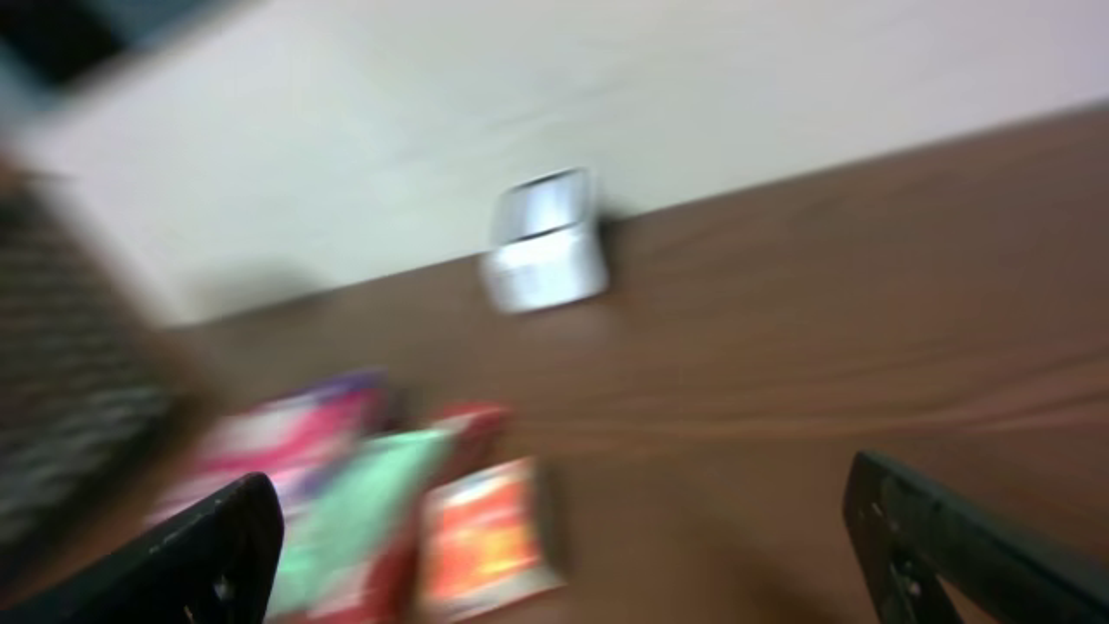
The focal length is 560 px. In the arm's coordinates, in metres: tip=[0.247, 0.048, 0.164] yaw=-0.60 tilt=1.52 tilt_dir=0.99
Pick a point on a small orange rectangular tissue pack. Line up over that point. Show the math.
Small orange rectangular tissue pack: pixel (487, 565)
Where the gripper would land: below the picture
Offset right in the picture ≈ -0.083 m
Offset up in the picture ≈ 0.116 m
Picture right, in the arm's axes = (cos(yaw), sin(yaw)) = (cos(-0.60), sin(-0.60)) = (0.825, -0.565)
Picture up, in the arm's axes = (-sin(yaw), cos(yaw)) = (0.565, 0.825)
Move = offset right × picture right + offset up × picture up = -0.083 × (0.825, -0.565) + 0.116 × (0.565, 0.825) = (-0.003, 0.143) m
New position = tip + move = (0.247, 0.048) + (-0.003, 0.143) = (0.244, 0.191) m
Length of the move = √((-0.003)² + 0.143²) = 0.143 m
Lined up already (within 0.02 m)? 0.143 ≥ 0.02, so no
